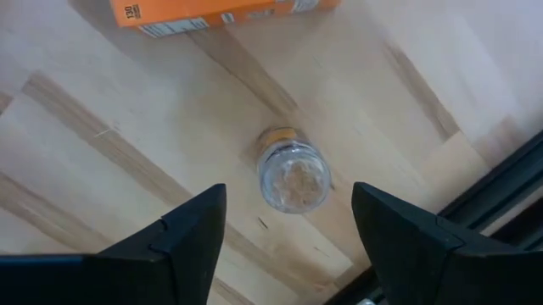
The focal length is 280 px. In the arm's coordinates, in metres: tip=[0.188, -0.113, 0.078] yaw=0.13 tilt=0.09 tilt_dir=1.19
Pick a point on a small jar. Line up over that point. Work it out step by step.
Small jar: at (293, 168)
Where the gripper would land: (287, 168)
Error right in the image ≈ 0.003 m
Error up in the image ≈ 0.001 m
Image right, in the arm's axes = (cos(yaw), sin(yaw)) = (cos(0.13), sin(0.13)) = (0.992, 0.130)
Image up, in the arm's axes = (-sin(yaw), cos(yaw)) = (-0.130, 0.992)
Move = error right × image right + error up × image up = 0.003 × (0.992, 0.130) + 0.001 × (-0.130, 0.992) = (0.003, 0.001) m
New position = tip + move = (0.188, -0.113) + (0.003, 0.001) = (0.191, -0.112) m
Length of the move = √(0.003² + 0.001²) = 0.003 m
Lined up already (within 0.02 m)? 0.003 < 0.02, so yes
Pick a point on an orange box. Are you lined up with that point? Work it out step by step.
Orange box: at (163, 17)
Where the gripper would land: (287, 168)
Error right in the image ≈ -0.059 m
Error up in the image ≈ 0.073 m
Image right, in the arm's axes = (cos(yaw), sin(yaw)) = (cos(0.13), sin(0.13)) = (0.992, 0.130)
Image up, in the arm's axes = (-sin(yaw), cos(yaw)) = (-0.130, 0.992)
Move = error right × image right + error up × image up = -0.059 × (0.992, 0.130) + 0.073 × (-0.130, 0.992) = (-0.068, 0.065) m
New position = tip + move = (0.188, -0.113) + (-0.068, 0.065) = (0.120, -0.048) m
Length of the move = √((-0.068)² + 0.065²) = 0.094 m
Lined up (within 0.02 m)? 0.094 ≥ 0.02, so no
